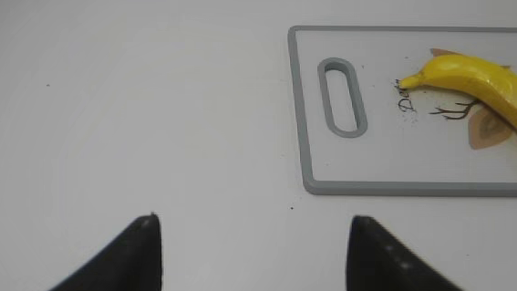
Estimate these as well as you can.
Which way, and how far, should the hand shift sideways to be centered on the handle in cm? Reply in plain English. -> Around 9.4 cm right.
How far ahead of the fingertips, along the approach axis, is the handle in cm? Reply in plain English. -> 38.3 cm forward.
